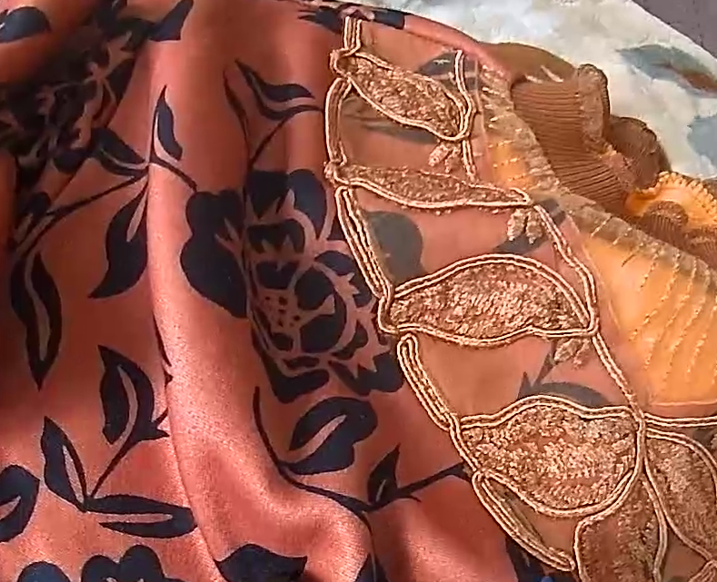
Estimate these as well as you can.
depth from camera for pixel x=463, y=162
Tell me briefly.
Answer:
0.188 m.
depth from camera for pixel x=425, y=398
Tell me briefly.
Answer:
0.155 m.
depth from camera for pixel x=74, y=523
Tell me briefly.
Answer:
0.122 m.
depth from camera for pixel x=503, y=251
Tell me briefly.
Answer:
0.165 m.
